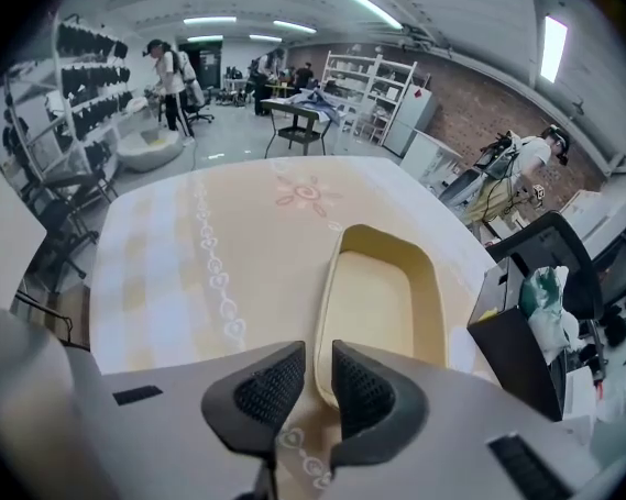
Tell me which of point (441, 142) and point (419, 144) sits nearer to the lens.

point (419, 144)

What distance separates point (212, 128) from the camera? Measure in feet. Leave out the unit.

9.4

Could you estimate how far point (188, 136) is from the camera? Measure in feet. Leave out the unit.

7.3

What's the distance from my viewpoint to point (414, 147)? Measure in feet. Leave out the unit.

8.7

